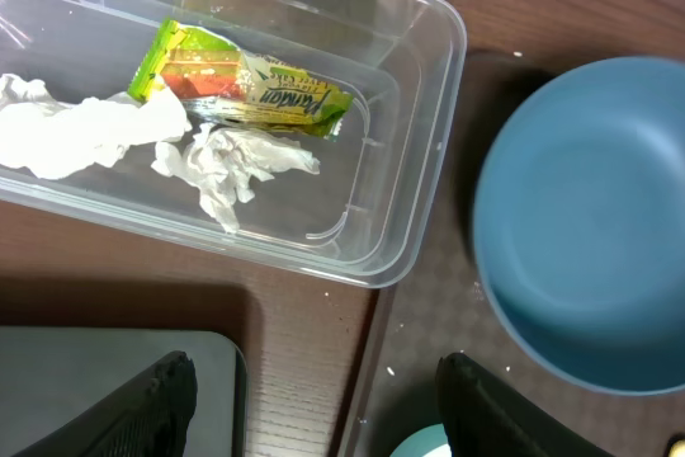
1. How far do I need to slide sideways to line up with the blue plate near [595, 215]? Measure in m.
Right 0.205 meters.
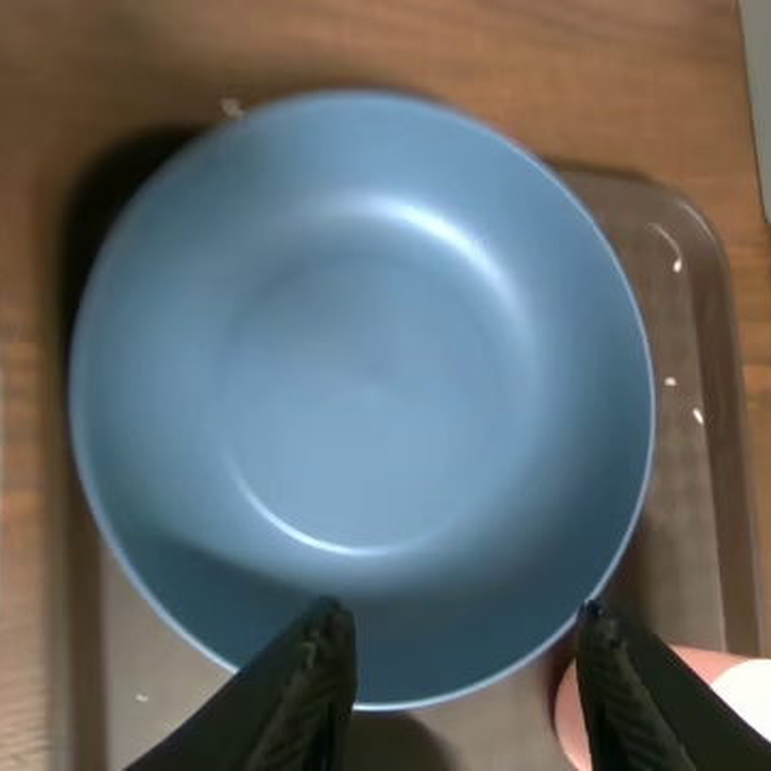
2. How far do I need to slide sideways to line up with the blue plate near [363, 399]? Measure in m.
Left 0.038 meters.
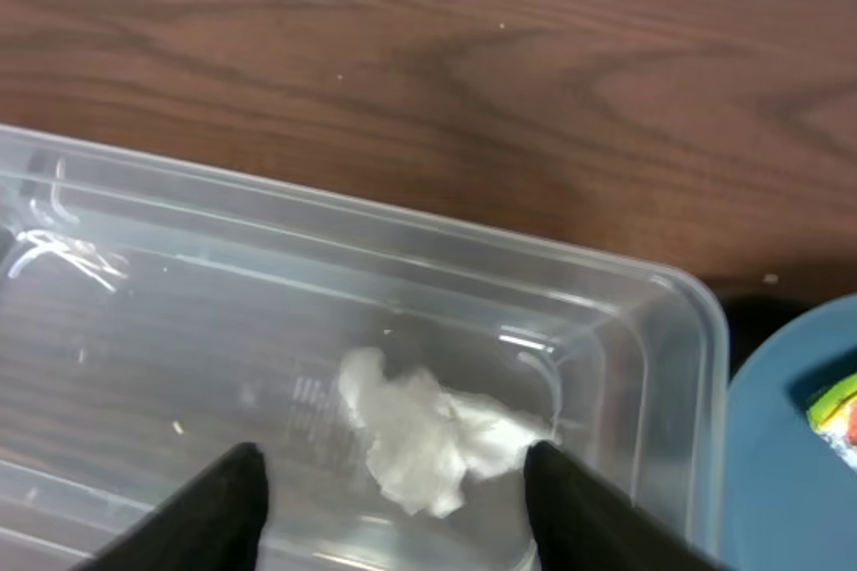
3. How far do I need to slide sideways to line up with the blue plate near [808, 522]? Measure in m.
Right 0.183 meters.
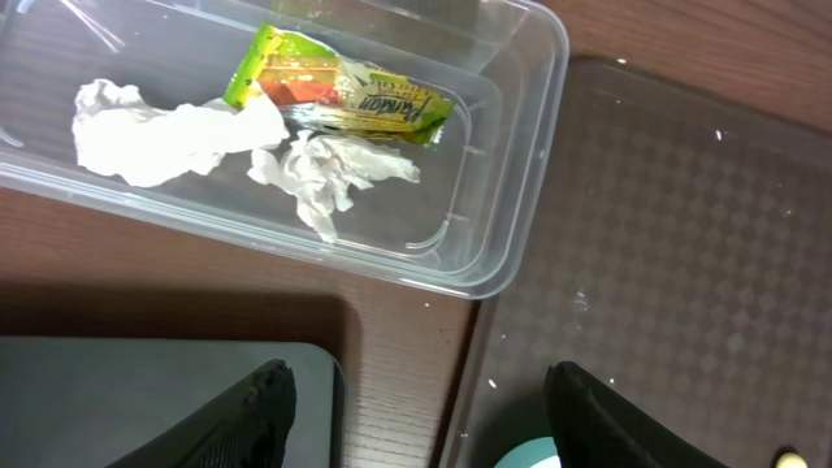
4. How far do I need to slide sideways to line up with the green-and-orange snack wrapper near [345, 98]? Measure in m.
Left 0.045 meters.
